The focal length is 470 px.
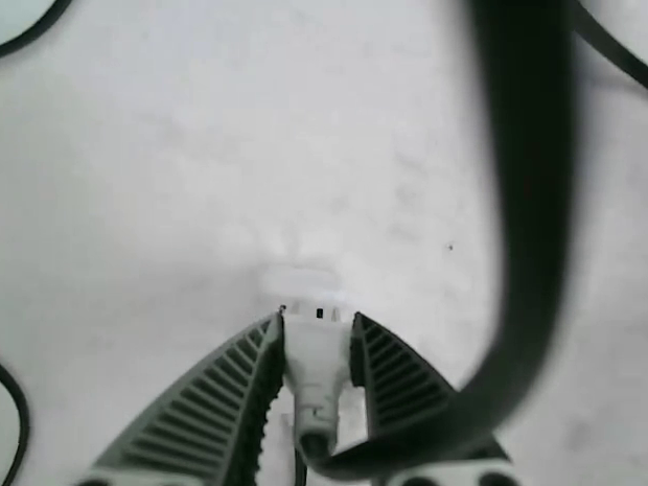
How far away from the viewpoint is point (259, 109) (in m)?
0.141

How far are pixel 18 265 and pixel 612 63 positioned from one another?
7.71 inches

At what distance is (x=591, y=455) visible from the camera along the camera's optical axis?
0.181m

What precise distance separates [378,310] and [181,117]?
89 mm

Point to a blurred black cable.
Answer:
(527, 201)

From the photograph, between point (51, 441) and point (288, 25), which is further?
point (51, 441)

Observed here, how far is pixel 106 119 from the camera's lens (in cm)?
14.2

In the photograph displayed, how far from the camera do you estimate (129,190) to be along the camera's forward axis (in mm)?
149

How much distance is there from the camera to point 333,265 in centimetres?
15.7

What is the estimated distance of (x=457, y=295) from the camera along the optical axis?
0.160 metres

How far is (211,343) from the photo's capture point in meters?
0.168

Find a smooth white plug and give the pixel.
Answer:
[315, 373]

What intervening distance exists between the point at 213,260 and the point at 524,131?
0.343 ft

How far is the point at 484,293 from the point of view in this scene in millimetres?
159

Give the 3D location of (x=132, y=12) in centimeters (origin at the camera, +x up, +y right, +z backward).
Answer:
(6.4, -5.3, -13.0)

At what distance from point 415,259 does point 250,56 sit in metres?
0.080

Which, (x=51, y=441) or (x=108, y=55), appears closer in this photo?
(x=108, y=55)

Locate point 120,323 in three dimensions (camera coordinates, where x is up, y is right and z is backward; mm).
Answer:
(-28, -71, -166)
